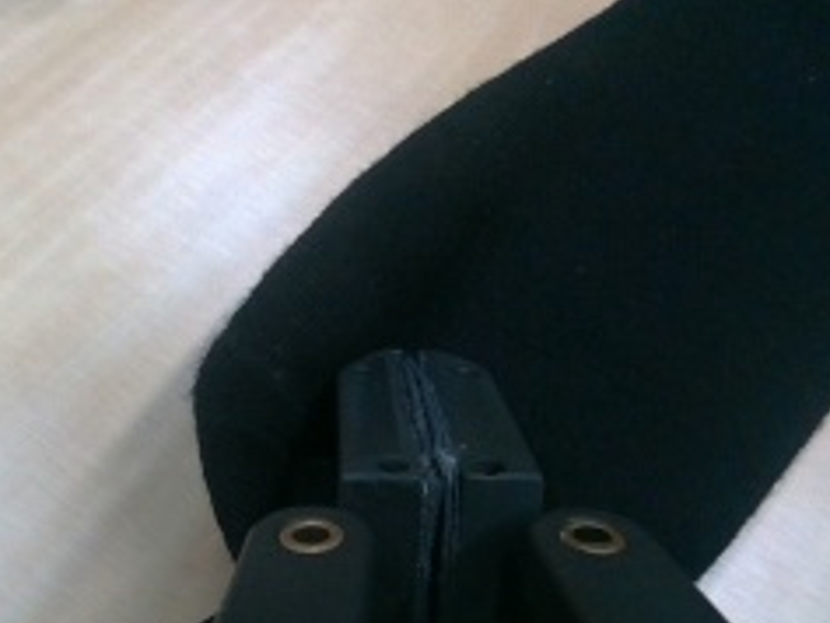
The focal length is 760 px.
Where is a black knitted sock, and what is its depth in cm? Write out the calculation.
Location: (674, 218)
Opposite edges: (474, 95), (818, 419)
Size in pixels = √((818 - 474)² + (419 - 95)²) = 473 px
True size ≈ 7.8 cm
Distance from the camera = focal length × true size / size in pixels = 760 × 7.8 / 473 = 12.5 cm
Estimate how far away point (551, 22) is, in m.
0.153
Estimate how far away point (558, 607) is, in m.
0.066
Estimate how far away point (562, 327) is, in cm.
10.7
